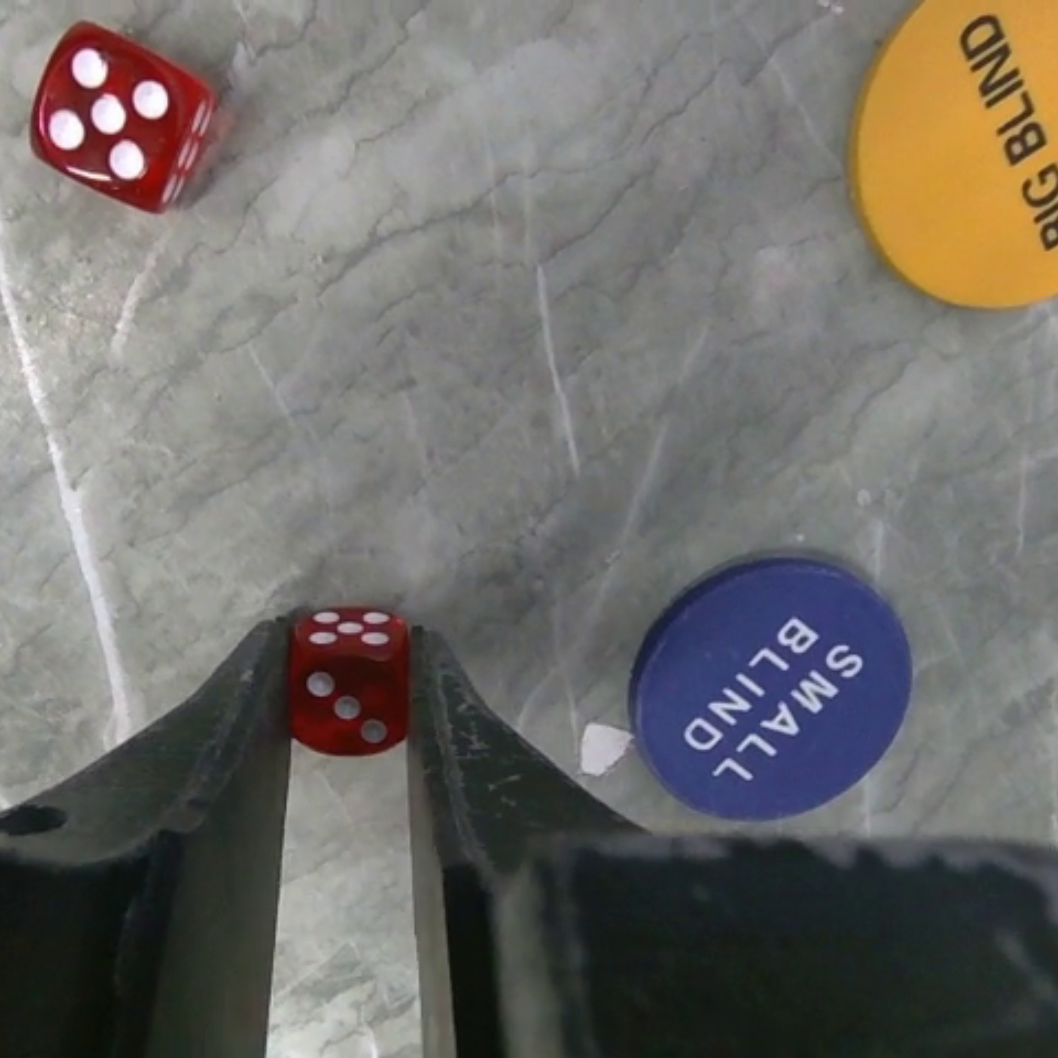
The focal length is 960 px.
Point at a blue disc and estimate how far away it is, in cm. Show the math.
Location: (770, 677)
Edges: (631, 688), (909, 688)
Size in the image = 909 - 631 = 278 px
True size: about 4.7 cm
Distance = focal length * true size / size in the image = 960 * 4.7 / 278 = 16.2 cm
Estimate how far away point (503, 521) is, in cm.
15.0
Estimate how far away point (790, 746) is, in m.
0.162
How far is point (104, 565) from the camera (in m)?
0.148
